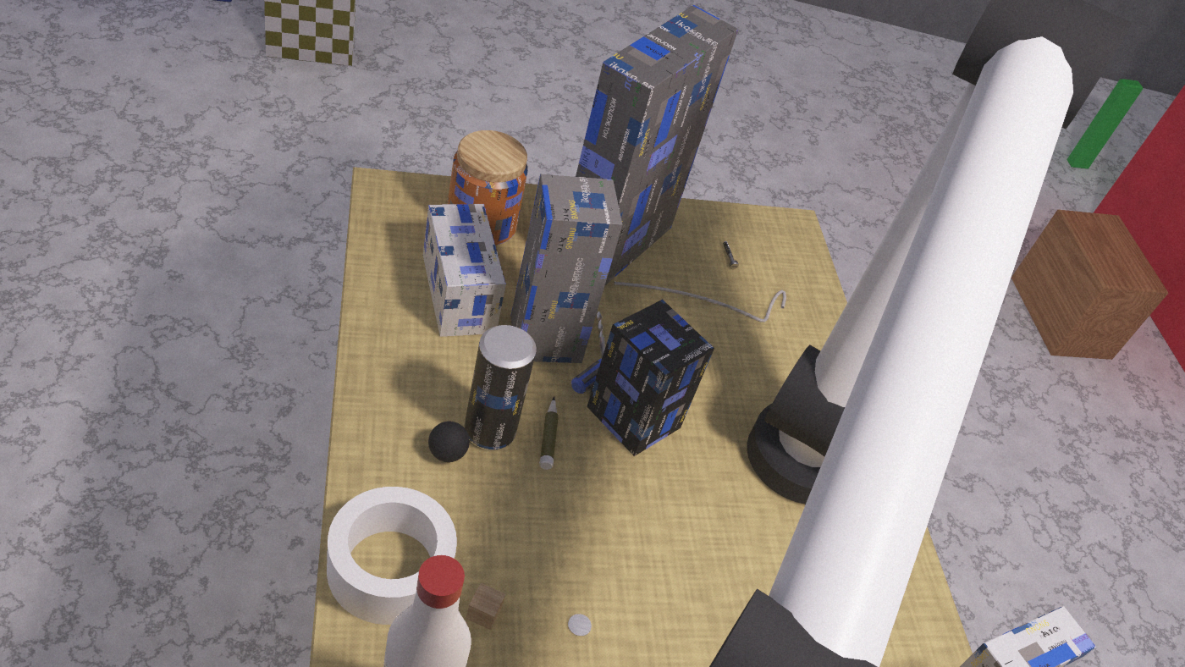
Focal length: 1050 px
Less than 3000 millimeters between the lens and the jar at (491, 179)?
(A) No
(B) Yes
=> B
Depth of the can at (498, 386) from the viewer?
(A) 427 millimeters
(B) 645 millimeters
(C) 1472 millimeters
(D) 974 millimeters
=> D
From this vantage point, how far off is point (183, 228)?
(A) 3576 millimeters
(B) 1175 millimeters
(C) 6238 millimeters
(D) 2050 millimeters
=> D
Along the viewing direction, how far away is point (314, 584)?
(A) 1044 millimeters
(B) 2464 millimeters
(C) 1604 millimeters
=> C
